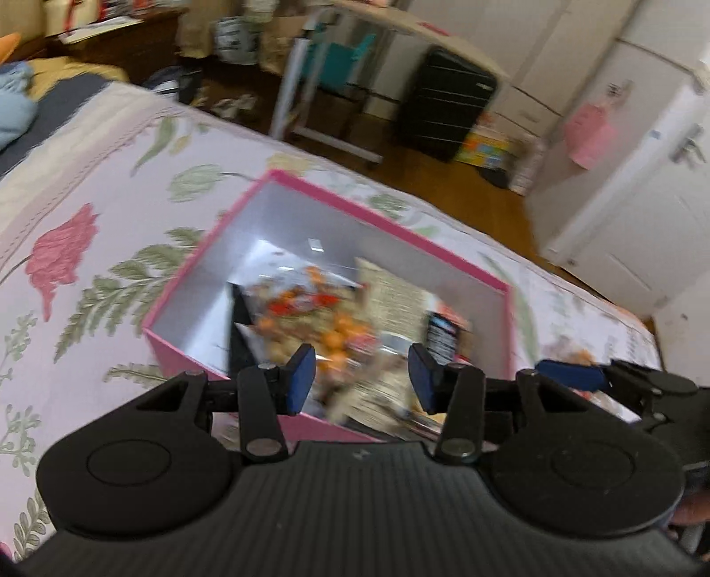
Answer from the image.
The photo places the orange-printed snack bag near (320, 306) at a depth of 26.9 centimetres.
Of the pink box near (310, 187) and point (192, 456), the lower depth value goes to point (192, 456).
Of the pair point (455, 359) and the bed cover near (89, 187), the one farther out is the bed cover near (89, 187).
The estimated distance from the orange-printed snack bag near (320, 306) to the bed cover near (89, 187) is 39.0 centimetres.
Going straight from the pink box near (310, 187) to point (184, 25) covers 154.7 centimetres.
The estimated distance from point (277, 326) to point (253, 89) is 147.5 centimetres.
